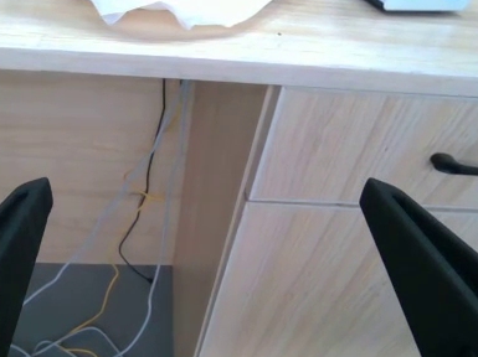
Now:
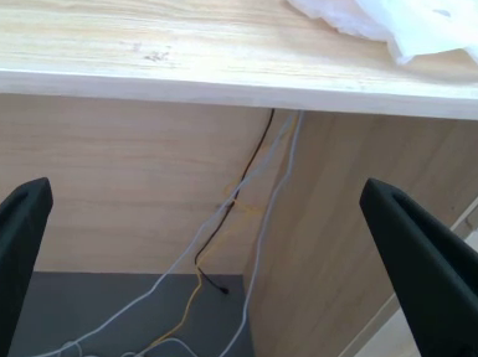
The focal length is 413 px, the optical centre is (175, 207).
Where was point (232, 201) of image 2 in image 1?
[145, 190]
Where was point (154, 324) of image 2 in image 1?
[74, 313]
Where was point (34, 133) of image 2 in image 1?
out of view
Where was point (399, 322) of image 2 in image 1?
[227, 301]
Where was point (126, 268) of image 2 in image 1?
[53, 258]
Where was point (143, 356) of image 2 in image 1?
[59, 344]
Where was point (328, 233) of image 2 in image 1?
[197, 216]
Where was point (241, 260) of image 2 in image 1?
[166, 251]
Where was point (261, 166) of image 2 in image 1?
[163, 153]
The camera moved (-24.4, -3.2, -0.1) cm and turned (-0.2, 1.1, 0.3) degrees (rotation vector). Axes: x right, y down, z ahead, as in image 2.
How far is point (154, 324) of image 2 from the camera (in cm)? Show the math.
In image 1: (74, 313)
Lens distortion: small
Corrected for the turn = (74, 313) rotated by (0.2, -1.1, -0.3) degrees = (66, 313)
Parallax in x = 66 - 154 = -88 px
Pixels from centre = 66 - 175 = -109 px
Depth = (focal length * move right - pixels from centre * move ahead) / parallax = (413 * (-24.4) - (-109) * (-0.1)) / (-88) = (-10077.2 - 10.9) / (-88) = -10088.1 / (-88) = 114.6 cm
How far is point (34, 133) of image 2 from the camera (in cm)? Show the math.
In image 1: out of view, so can't triangulate
Depth by eye: about 87.4 cm
